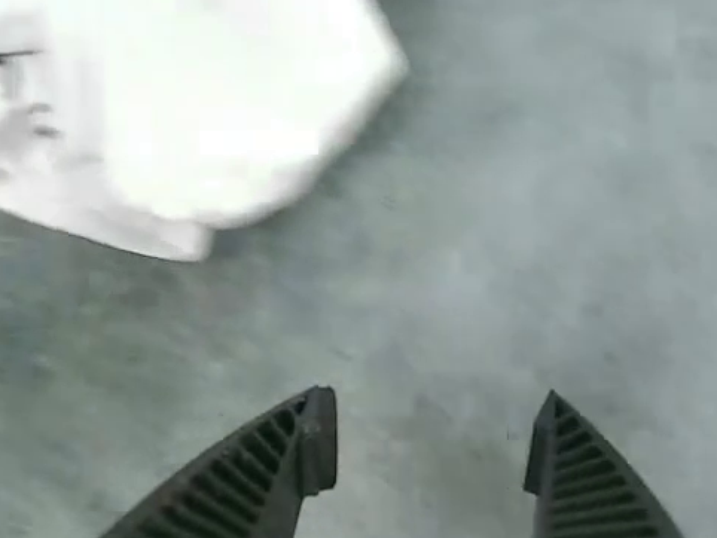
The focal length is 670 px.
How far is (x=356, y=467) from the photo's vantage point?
215 mm

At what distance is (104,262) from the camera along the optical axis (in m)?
0.200

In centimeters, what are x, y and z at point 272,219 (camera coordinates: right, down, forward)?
(-2.6, -1.5, 20.7)

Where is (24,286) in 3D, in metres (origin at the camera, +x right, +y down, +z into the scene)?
(-0.096, 0.005, 0.197)

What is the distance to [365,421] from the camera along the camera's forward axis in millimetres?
215

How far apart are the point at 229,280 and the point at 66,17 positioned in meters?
0.082

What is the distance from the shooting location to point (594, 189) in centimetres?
22.5

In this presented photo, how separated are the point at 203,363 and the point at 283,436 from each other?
0.318 ft

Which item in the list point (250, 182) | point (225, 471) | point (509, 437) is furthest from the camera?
point (509, 437)

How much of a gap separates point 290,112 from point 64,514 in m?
0.137

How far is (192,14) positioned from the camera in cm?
15.9

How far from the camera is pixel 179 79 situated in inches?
6.28

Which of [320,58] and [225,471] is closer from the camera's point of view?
[225,471]

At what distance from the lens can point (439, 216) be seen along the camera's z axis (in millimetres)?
216

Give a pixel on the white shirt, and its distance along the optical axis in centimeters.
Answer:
(158, 75), 15.9 centimeters

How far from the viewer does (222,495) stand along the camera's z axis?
0.100 metres

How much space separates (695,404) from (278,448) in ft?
0.592

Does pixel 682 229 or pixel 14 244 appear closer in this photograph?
pixel 14 244
